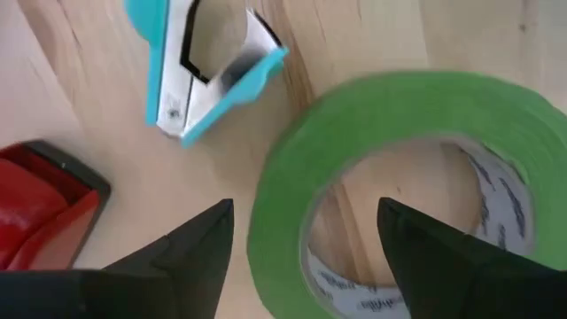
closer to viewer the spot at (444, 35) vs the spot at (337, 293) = the spot at (444, 35)
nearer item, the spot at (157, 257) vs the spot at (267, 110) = the spot at (157, 257)
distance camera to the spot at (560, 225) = 4 inches
